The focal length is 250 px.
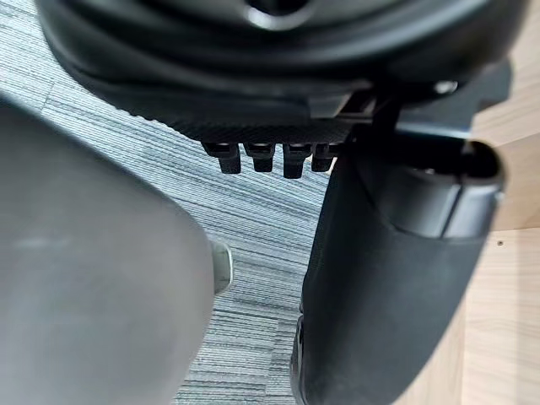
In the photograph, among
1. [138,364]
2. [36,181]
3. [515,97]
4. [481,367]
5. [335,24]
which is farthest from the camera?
[481,367]

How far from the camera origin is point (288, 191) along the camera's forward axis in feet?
1.868

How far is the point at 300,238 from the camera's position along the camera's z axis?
563 mm

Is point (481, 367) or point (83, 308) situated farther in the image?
point (481, 367)

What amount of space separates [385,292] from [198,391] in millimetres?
513

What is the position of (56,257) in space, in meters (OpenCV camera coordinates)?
(-0.059, 0.011, 0.066)

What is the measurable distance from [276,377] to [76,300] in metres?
0.517

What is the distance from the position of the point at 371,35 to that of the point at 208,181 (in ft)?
1.611

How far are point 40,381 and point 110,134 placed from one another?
0.507 metres

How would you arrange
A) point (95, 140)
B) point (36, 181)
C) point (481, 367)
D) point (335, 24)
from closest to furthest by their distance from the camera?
point (335, 24), point (36, 181), point (95, 140), point (481, 367)

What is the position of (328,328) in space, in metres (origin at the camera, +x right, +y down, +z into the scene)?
(0.012, 0.028, 0.062)

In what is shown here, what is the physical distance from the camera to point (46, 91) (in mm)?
414

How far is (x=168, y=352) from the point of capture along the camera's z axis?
93 millimetres

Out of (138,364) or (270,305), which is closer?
(138,364)

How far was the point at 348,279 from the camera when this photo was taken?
0.056 m

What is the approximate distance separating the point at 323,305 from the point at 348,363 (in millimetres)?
15

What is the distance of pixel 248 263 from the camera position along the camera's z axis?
20.02 inches

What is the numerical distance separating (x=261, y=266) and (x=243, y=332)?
0.426 feet

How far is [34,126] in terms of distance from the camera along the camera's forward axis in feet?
0.212

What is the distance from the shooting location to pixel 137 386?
85mm

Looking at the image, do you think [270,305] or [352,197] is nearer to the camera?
[352,197]

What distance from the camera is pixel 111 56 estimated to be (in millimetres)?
45

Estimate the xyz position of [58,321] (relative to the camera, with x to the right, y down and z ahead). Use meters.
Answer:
(-0.059, 0.029, 0.066)
